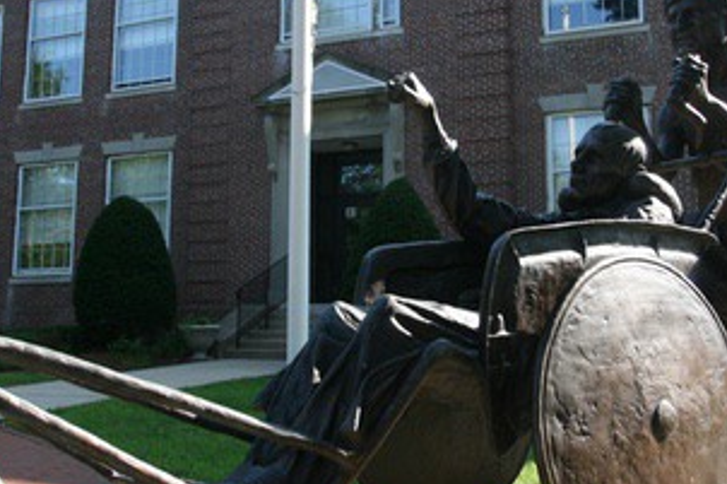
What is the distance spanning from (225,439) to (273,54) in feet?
37.1

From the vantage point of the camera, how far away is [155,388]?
2.28 metres

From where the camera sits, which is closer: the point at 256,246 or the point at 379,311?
the point at 379,311

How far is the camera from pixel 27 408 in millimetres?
2199

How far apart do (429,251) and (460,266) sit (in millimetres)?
135

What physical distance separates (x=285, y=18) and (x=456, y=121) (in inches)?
173

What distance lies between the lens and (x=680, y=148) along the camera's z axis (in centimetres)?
388

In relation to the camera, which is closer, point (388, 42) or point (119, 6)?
point (388, 42)

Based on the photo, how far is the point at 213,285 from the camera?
1780 centimetres

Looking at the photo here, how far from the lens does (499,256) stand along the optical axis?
2.63 m

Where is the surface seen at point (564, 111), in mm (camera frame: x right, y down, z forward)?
(3412, -2214, 15361)

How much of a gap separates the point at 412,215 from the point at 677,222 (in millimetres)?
11042

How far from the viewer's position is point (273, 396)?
280 centimetres

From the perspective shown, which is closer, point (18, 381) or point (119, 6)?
point (18, 381)

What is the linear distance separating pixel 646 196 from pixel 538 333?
3.12 ft

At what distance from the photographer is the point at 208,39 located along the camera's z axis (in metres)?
18.5

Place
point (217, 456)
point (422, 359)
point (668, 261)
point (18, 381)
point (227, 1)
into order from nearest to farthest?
point (422, 359) < point (668, 261) < point (217, 456) < point (18, 381) < point (227, 1)

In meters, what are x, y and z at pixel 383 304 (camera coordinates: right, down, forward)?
(0.06, 0.17, 2.58)

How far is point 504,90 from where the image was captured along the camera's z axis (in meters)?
15.6

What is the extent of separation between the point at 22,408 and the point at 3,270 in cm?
1930

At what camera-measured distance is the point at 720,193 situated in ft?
11.1

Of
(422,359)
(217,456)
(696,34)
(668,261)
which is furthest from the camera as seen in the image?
(217,456)

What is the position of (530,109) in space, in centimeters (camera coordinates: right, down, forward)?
(289, -229, 1564)
